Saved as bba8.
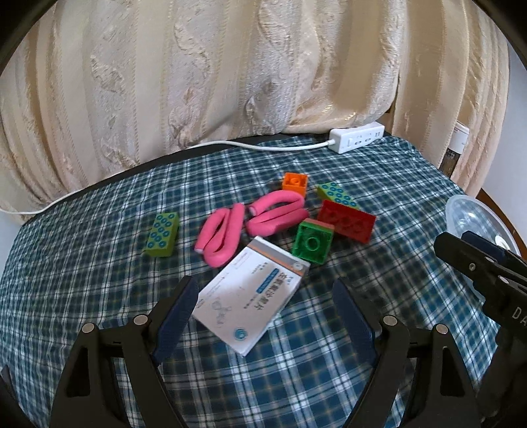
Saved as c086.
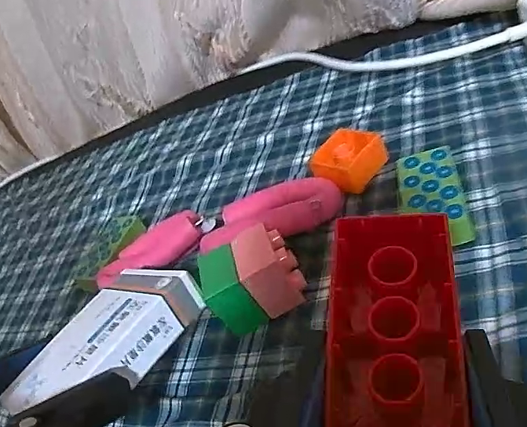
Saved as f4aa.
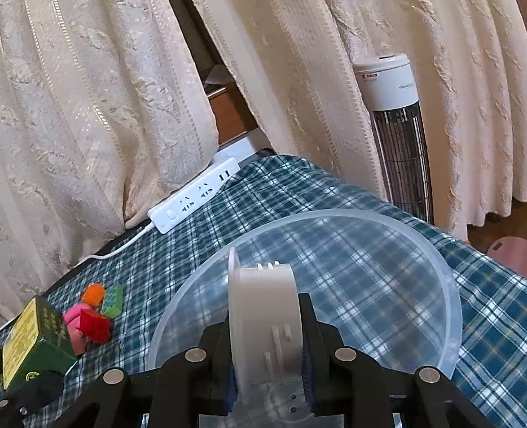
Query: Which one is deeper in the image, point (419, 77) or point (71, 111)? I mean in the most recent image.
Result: Point (419, 77)
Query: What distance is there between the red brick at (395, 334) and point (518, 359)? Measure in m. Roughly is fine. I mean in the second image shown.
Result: Around 0.08 meters
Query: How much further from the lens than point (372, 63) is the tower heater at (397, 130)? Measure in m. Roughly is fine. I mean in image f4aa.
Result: Around 0.07 meters
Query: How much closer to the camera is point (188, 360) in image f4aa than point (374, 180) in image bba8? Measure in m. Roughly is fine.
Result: 0.23 meters
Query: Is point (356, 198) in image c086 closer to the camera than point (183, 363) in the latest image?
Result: No
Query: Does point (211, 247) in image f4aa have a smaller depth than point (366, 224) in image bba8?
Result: No
